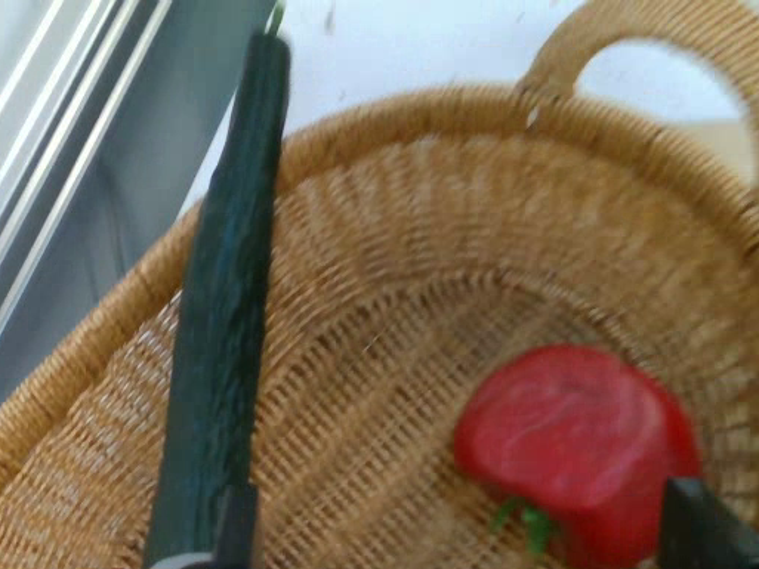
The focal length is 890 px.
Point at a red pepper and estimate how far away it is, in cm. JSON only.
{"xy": [577, 466], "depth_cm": 29.2}
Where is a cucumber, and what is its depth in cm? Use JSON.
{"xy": [222, 342], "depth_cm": 34.2}
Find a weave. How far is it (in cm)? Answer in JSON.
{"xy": [407, 296], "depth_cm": 40.2}
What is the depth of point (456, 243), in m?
0.398
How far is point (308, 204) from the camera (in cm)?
39.0
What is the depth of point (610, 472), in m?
0.289
